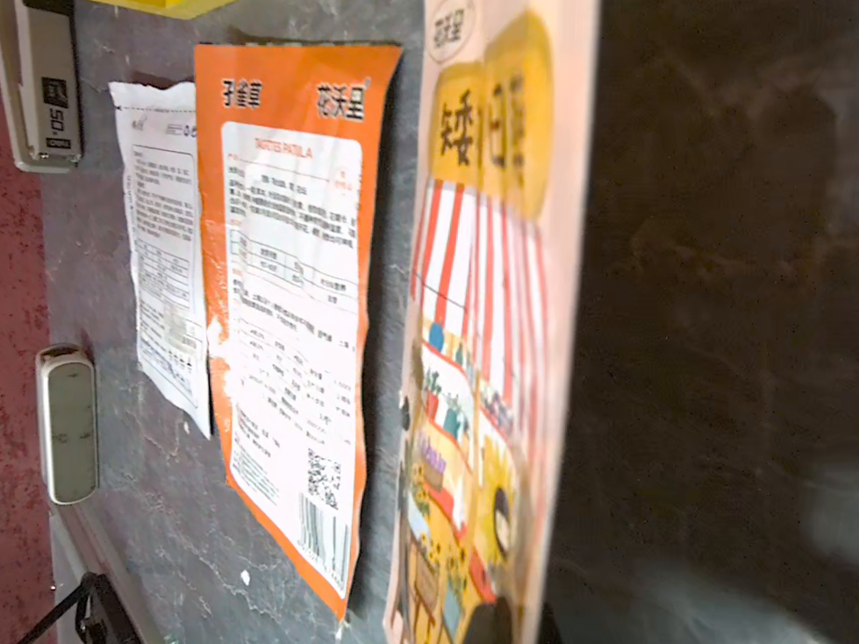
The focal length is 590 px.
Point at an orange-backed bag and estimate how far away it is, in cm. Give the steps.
Position in the image: (286, 103)
Edges: (297, 46), (297, 568)
Span in the image = 568 - 46 = 522 px
Physical span ~ 17.1 cm
Depth = focal length * physical span / span in the image = 590 * 17.1 / 522 = 19.3 cm
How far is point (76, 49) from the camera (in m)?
0.38
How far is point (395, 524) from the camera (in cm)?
17.6
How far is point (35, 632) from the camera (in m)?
0.40
